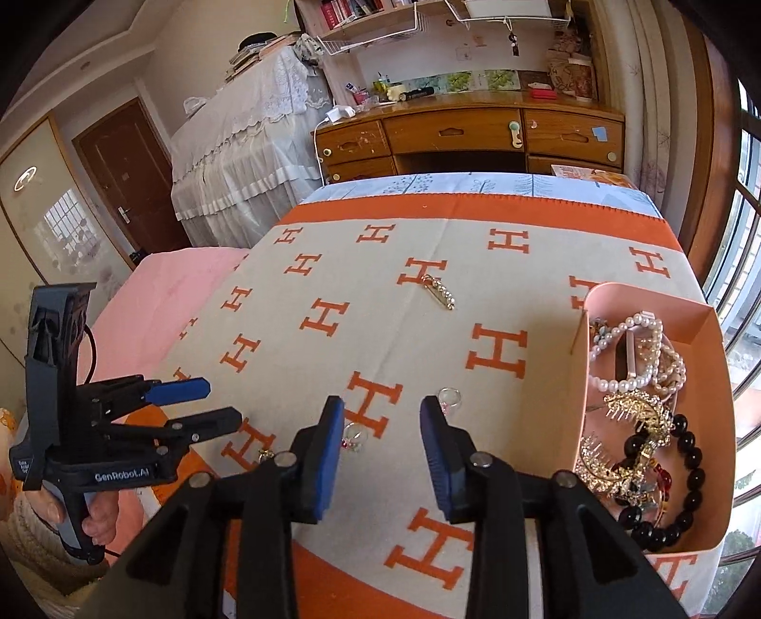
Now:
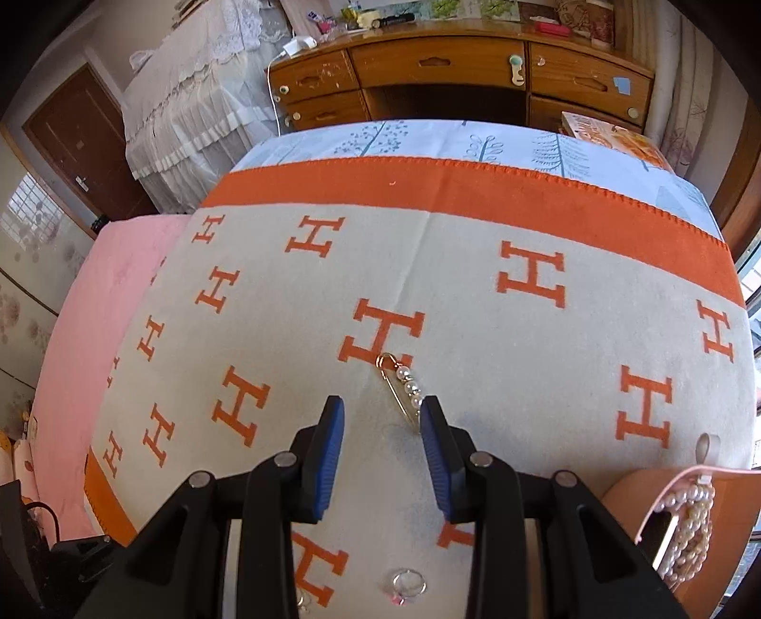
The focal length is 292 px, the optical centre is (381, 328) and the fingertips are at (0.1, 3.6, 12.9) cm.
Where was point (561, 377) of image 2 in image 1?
[528, 281]
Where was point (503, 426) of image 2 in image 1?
[496, 302]
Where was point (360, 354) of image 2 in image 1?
[410, 279]
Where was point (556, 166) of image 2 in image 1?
[528, 192]
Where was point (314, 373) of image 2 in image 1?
[380, 292]
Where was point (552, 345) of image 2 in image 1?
[521, 268]
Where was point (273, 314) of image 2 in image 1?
[349, 271]
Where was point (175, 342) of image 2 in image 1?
[264, 296]
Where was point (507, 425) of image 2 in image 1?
[499, 302]
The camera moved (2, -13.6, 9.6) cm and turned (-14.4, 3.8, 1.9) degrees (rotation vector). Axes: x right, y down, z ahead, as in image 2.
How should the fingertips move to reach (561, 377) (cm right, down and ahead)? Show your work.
Same point in image 1: (528, 281)
Lens distortion: too large to triangulate
Depth ~ 13.7 cm
Right of the camera ~ 10.0 cm
Down from the camera ~ 2.7 cm
From the fingertips = (right, down, depth) - fingertips = (10.0, 2.7, 13.7) - (0.1, 3.6, 12.9) = (9.9, -0.9, 0.8) cm
Between the fingers? no
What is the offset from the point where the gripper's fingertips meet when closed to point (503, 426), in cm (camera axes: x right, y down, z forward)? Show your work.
Same point in image 1: (496, 302)
Lens distortion: large, but it mostly cancels out here
Corrected for the turn = (496, 302) rotated by (14.4, -3.8, -1.9) degrees = (478, 223)
Disparity in y = 223 - 426 = -203 px
Pixels from centre = 223 - 328 = -105 px
Depth = (focal length * move down - pixels from centre * move ahead) / disparity = (292 * (-13.6) - (-105) * 9.6) / (-203) = (-3971.2 - (-1008)) / (-203) = -2963.2 / (-203) = 14.6 cm
Right of the camera ~ 6.8 cm
Down from the camera ~ 5.5 cm
From the fingertips = (right, down, depth) - fingertips = (6.8, 5.5, 14.6) - (0.1, 3.6, 12.9) = (6.7, 1.9, 1.7) cm
Between the fingers? no
